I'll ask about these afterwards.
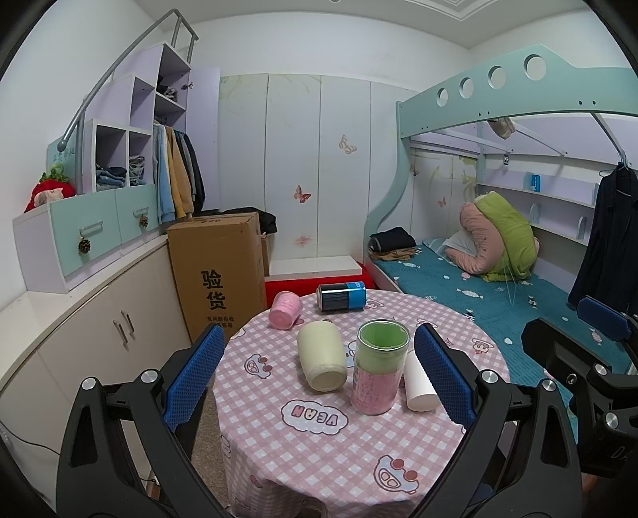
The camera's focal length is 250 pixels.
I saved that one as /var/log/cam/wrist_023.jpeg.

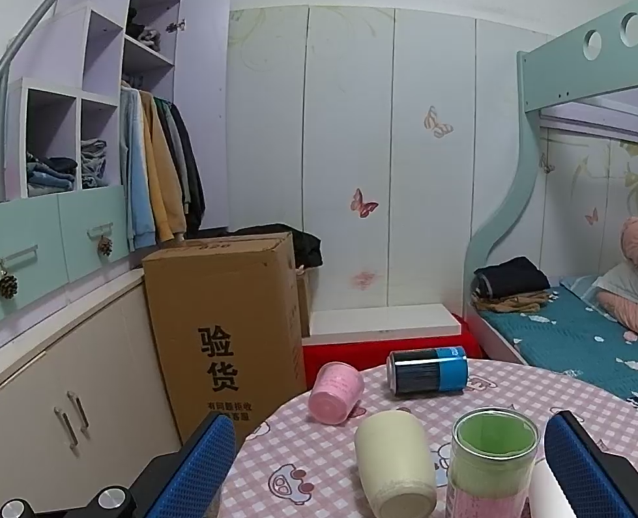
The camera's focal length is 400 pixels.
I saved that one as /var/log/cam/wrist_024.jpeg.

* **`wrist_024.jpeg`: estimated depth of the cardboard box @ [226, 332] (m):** 1.2
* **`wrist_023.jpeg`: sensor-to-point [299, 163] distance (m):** 1.7
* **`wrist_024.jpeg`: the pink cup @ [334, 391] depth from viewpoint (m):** 0.5
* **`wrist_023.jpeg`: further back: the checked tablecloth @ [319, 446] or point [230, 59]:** point [230, 59]
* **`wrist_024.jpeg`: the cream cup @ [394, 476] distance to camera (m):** 0.3
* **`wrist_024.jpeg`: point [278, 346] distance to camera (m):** 1.2
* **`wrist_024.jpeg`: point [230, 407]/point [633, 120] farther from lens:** point [633, 120]
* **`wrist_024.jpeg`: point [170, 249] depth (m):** 1.3
